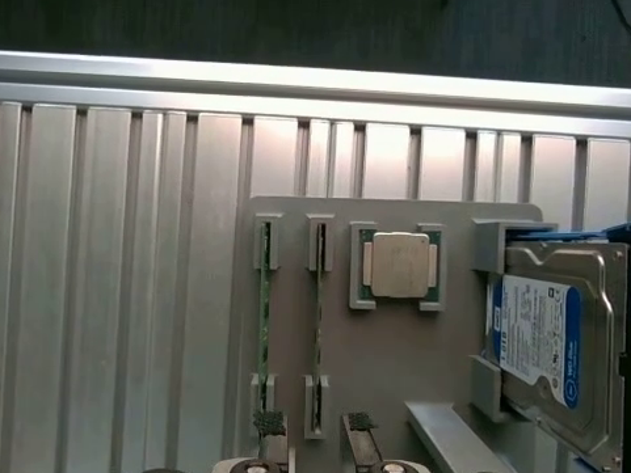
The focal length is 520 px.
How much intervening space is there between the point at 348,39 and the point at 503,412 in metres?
1.065

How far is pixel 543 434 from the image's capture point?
0.374 meters

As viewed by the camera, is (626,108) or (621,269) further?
(626,108)

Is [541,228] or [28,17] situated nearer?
[541,228]

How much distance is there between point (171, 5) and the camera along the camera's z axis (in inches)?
46.86

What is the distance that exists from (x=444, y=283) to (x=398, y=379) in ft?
0.243

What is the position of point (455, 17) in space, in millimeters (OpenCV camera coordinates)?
(335, -524, 1246)

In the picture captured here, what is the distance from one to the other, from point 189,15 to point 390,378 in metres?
1.093

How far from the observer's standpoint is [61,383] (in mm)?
356

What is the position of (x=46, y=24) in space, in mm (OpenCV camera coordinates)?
(-629, -497, 1166)

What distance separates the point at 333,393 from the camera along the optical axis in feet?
1.178

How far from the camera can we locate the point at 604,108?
379 millimetres

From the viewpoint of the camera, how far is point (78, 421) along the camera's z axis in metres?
0.356

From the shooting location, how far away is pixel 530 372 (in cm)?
29.4

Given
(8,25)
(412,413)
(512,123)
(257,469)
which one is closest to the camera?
(257,469)

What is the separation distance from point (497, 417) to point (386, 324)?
90mm

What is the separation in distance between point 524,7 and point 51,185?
1249 millimetres

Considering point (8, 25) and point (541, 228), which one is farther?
point (8, 25)

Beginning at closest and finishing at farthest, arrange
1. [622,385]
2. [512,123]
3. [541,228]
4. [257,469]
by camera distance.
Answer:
1. [257,469]
2. [622,385]
3. [541,228]
4. [512,123]

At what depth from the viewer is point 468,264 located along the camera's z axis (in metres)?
0.365

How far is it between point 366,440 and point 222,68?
301 mm

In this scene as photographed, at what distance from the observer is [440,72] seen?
1.242 m

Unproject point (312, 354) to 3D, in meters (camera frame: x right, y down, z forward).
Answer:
(-0.002, 0.082, 0.358)
